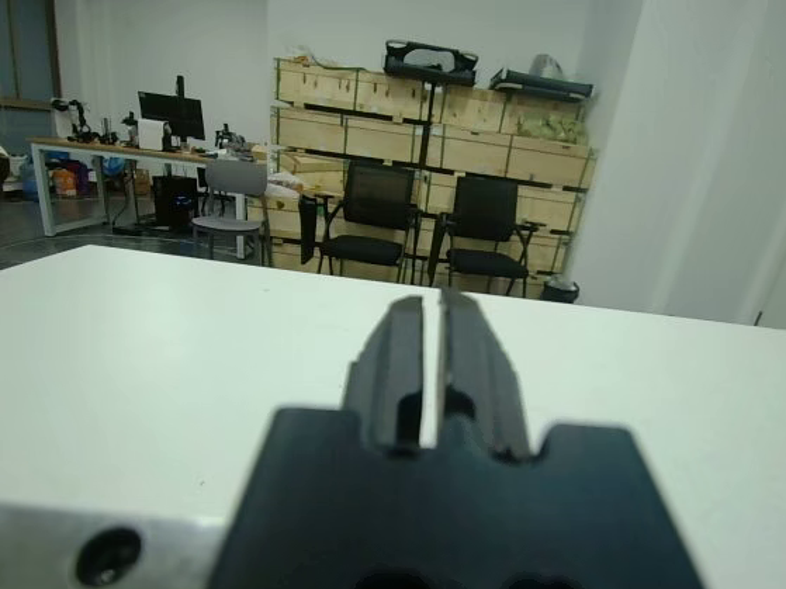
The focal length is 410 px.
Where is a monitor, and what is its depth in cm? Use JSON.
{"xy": [172, 117], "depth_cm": 321.2}
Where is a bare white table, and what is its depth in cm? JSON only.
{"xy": [731, 408], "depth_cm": 40.3}
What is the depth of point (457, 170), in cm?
280.7
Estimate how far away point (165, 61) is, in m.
3.239
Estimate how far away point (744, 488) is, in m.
0.290
